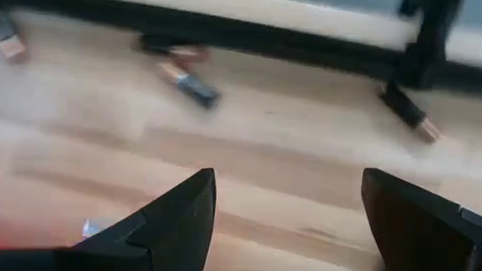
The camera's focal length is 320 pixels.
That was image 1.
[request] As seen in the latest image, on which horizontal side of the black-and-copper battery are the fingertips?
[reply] Right
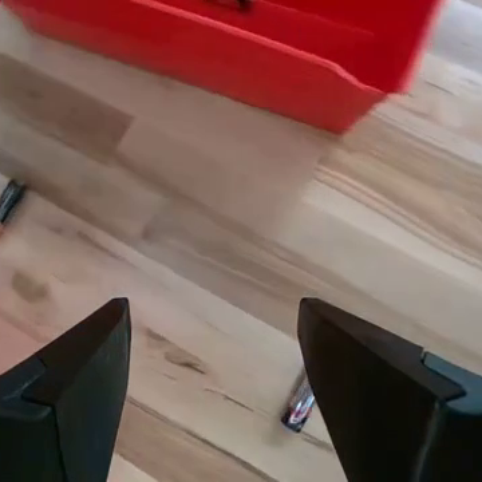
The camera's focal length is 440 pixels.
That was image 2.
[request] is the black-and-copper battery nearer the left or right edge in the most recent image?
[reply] Left
